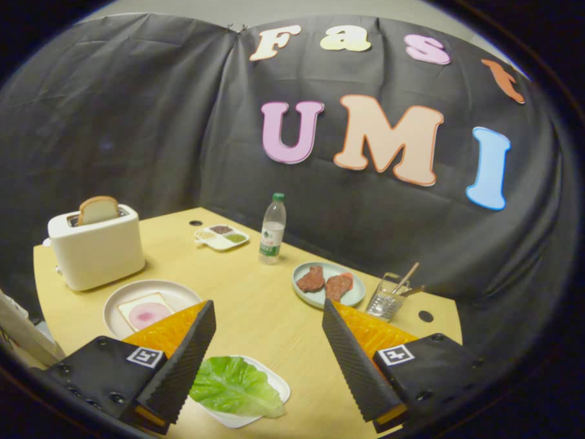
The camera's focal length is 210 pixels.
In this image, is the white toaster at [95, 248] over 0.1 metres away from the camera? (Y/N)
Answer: Y
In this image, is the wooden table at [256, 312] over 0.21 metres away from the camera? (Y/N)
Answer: Y
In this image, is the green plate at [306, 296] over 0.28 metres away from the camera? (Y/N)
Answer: Y
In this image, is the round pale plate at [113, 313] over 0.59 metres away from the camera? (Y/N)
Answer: N
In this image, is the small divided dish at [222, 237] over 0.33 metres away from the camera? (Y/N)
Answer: Y
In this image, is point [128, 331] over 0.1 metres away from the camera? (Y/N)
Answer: Y
